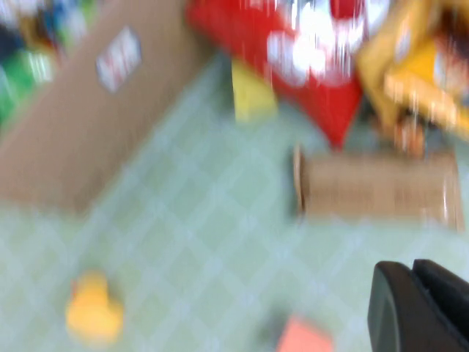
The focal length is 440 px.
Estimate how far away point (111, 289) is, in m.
0.436
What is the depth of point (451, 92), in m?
0.307
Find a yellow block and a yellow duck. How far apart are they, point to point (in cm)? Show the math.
Yellow block: at (251, 93), depth ≈ 37.5 cm
Yellow duck: at (94, 310), depth ≈ 40.5 cm
Difference in the image plane ≈ 23.9 cm
Depth difference = 40.5 − 37.5 = 3.0 cm
Distance = √(difference in the image plane² + depth difference²) = √(23.9² + 3.0²) = 24.1 cm
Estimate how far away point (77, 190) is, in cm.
40.1
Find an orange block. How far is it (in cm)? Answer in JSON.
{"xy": [304, 339], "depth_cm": 34.0}
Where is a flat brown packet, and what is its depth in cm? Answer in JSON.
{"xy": [374, 189], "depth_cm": 36.0}
